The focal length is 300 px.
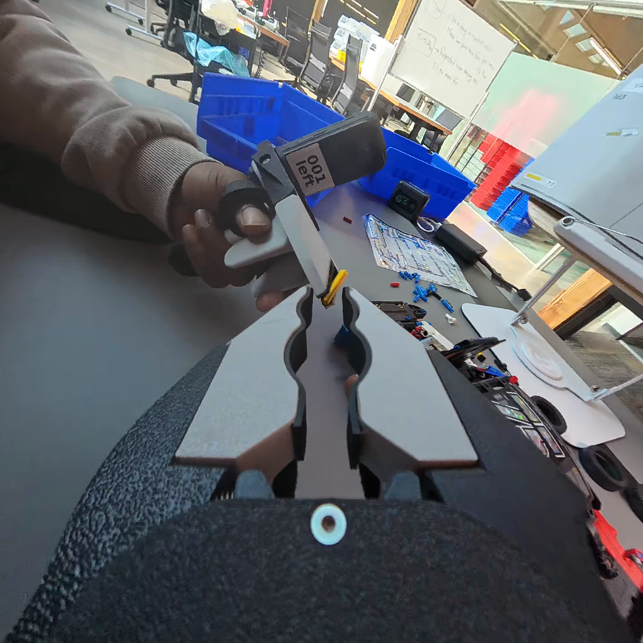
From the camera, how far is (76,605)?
44mm

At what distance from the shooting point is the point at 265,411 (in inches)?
2.92

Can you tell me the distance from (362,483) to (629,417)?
1.559 feet

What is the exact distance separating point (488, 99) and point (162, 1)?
434.7 cm

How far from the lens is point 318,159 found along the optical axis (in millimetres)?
247

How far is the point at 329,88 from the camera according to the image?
3.964 metres

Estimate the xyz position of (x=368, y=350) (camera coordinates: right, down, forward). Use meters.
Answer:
(0.015, 0.009, 0.094)

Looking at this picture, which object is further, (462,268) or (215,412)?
(462,268)

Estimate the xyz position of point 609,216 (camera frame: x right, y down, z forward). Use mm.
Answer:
(314, -115, 310)

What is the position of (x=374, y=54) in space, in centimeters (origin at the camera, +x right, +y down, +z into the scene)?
(67.1, -334.6, 362.5)

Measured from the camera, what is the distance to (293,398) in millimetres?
78

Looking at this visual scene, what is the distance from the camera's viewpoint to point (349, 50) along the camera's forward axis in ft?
9.571

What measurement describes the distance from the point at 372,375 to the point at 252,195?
149 millimetres

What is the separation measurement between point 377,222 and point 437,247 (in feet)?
0.476

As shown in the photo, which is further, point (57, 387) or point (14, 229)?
point (14, 229)

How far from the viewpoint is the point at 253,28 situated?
6.898 feet

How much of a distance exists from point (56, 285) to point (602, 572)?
1.276 ft

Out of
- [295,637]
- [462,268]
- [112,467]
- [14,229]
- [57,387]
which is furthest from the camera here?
[462,268]

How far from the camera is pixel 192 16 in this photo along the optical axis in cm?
217.2

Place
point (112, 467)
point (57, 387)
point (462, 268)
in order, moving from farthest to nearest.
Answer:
point (462, 268) → point (57, 387) → point (112, 467)

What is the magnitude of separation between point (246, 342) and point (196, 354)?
0.145 meters

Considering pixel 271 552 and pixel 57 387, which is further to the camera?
pixel 57 387

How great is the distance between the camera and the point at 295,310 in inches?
4.49
